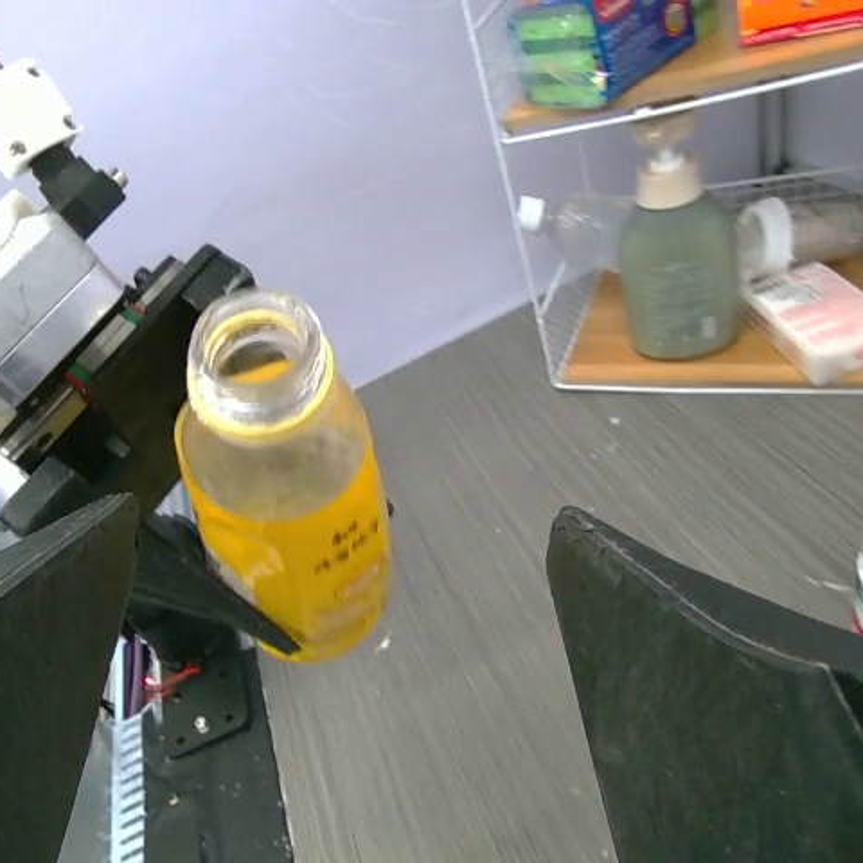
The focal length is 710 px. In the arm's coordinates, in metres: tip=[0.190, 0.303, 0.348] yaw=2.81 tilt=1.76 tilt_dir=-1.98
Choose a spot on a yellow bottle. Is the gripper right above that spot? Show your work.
Yellow bottle: pixel (274, 439)
Spot straight below the gripper: below the image
Error right in the image ≈ -0.010 m
Error up in the image ≈ 0.014 m
Image right, in the arm's axes = (cos(yaw), sin(yaw)) = (cos(2.81), sin(2.81)) = (-0.946, 0.326)
Image up, in the arm's axes = (-sin(yaw), cos(yaw)) = (-0.326, -0.946)
Move = error right × image right + error up × image up = -0.010 × (-0.946, 0.326) + 0.014 × (-0.326, -0.946) = (0.005, -0.017) m
New position = tip + move = (0.190, 0.303) + (0.005, -0.017) = (0.195, 0.286) m
Distance to move = √(0.005² + (-0.017)²) = 0.018 m
Lined up (within 0.02 m)? 0.018 < 0.02, so yes
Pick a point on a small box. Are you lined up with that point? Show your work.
Small box: pixel (583, 49)
Spot straight below the gripper: below the image
Error right in the image ≈ 0.146 m
Error up in the image ≈ 0.387 m
Image right, in the arm's axes = (cos(yaw), sin(yaw)) = (cos(2.81), sin(2.81)) = (-0.946, 0.326)
Image up, in the arm's axes = (-sin(yaw), cos(yaw)) = (-0.326, -0.946)
Move = error right × image right + error up × image up = 0.146 × (-0.946, 0.326) + 0.387 × (-0.326, -0.946) = (-0.264, -0.319) m
New position = tip + move = (0.190, 0.303) + (-0.264, -0.319) = (-0.074, -0.016) m
Distance to move = √((-0.264)² + (-0.319)²) = 0.414 m
Lined up (within 0.02 m)? 0.414 ≥ 0.02, so no
